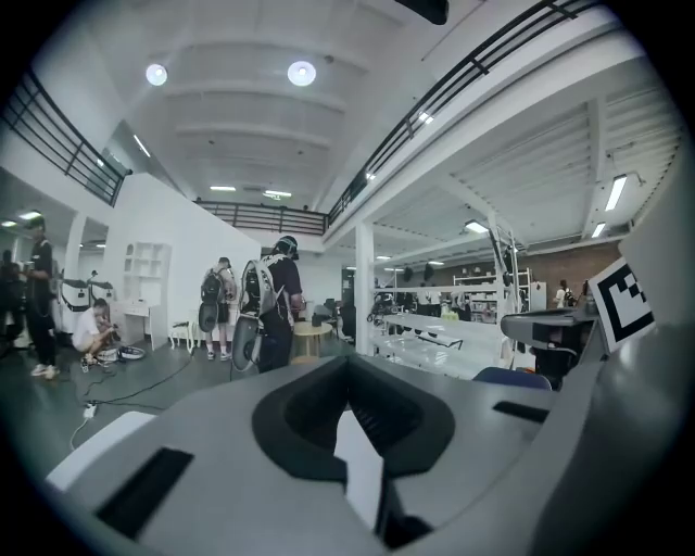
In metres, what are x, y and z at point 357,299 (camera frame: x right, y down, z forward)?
(0.237, 0.474, 2.915)

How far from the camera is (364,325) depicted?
2738 millimetres

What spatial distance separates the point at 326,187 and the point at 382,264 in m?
4.811

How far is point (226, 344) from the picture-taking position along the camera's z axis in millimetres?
2256

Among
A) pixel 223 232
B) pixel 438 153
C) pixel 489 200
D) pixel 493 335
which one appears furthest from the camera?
pixel 223 232

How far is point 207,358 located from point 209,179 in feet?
23.772

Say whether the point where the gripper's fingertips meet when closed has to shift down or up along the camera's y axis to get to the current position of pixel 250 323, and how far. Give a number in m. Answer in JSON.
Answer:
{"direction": "down", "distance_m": 0.362}

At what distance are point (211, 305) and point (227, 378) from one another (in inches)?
40.21

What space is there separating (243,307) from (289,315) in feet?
1.330

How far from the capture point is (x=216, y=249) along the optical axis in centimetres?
270.2

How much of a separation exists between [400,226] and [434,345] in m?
2.763

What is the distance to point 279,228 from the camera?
4.747 m

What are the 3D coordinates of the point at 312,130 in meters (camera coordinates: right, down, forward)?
(-0.997, -4.391, 4.107)

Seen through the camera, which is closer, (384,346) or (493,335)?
(493,335)

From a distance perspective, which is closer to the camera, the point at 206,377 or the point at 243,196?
the point at 206,377

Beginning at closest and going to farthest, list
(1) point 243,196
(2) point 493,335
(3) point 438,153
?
(2) point 493,335 < (3) point 438,153 < (1) point 243,196

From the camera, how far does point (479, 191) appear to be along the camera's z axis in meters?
2.070

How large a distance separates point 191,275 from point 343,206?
3.959m

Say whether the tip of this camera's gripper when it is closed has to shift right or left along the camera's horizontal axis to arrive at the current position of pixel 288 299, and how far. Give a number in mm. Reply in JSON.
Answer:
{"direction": "left", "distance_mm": 504}

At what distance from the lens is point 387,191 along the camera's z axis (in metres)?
2.197

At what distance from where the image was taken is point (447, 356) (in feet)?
5.680

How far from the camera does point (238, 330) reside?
121.8cm

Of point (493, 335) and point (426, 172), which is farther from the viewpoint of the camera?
point (426, 172)

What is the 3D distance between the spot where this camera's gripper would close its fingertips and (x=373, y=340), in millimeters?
2794

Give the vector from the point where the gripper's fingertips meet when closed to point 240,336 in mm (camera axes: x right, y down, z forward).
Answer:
(-882, 481, 1092)

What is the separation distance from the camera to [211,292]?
1.987 meters

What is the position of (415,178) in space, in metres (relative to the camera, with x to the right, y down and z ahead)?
(0.826, -1.100, 1.683)
